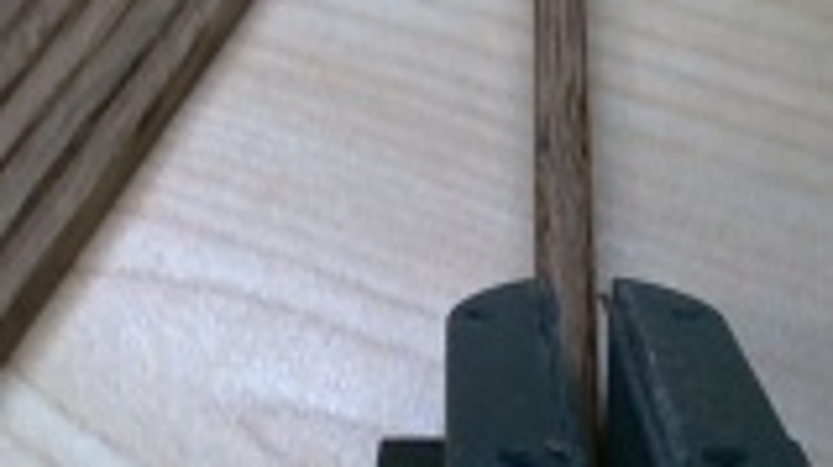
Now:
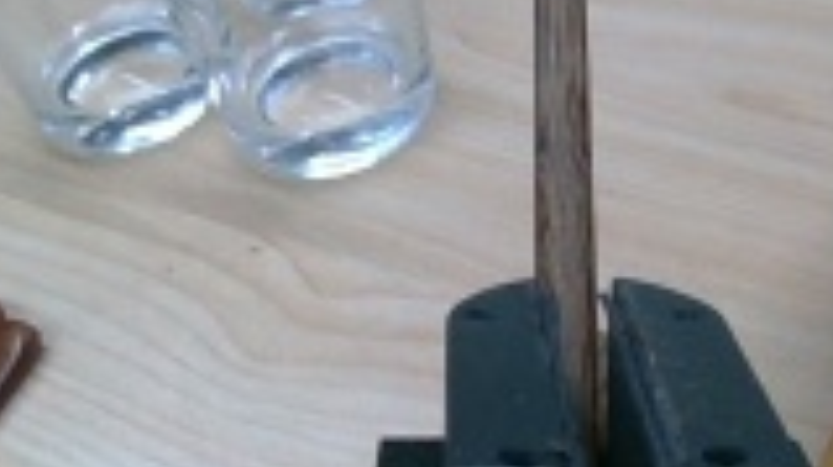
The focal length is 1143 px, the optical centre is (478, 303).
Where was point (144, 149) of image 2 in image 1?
out of view
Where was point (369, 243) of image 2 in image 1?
out of view
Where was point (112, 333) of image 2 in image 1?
out of view
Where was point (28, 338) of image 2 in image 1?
out of view
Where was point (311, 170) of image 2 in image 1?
out of view
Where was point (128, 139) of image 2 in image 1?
out of view
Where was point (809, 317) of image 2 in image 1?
out of view
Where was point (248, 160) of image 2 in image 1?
out of view
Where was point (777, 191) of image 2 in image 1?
out of view
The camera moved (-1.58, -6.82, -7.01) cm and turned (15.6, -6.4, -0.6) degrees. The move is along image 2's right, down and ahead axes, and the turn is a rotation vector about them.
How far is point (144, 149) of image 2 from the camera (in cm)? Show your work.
Match in image 1: out of view, so can't triangulate
Depth ≈ 35.3 cm
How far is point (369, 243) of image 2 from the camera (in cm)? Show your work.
Match in image 1: out of view, so can't triangulate
Depth ≈ 30.7 cm
